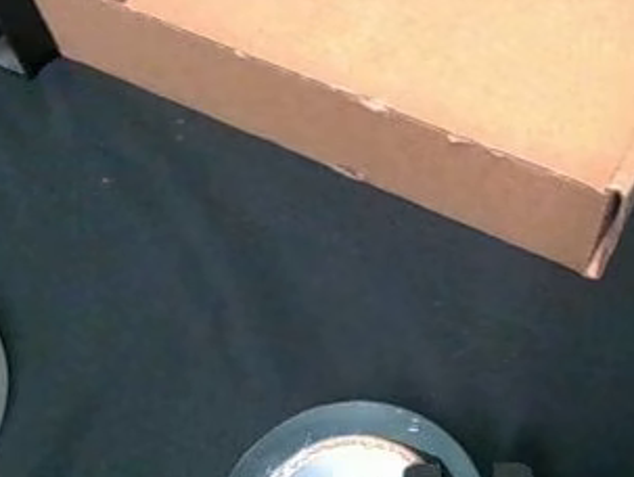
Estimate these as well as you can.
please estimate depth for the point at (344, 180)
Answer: 25.3cm
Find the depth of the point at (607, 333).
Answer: 21.3cm
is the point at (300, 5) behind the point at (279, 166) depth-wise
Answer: yes
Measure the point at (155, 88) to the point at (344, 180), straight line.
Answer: 7.3cm
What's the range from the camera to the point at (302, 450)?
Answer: 19.0cm
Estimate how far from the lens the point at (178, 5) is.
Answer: 30.6cm
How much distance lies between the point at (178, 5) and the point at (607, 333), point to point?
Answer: 19.2cm
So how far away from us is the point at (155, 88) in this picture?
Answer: 28.0cm
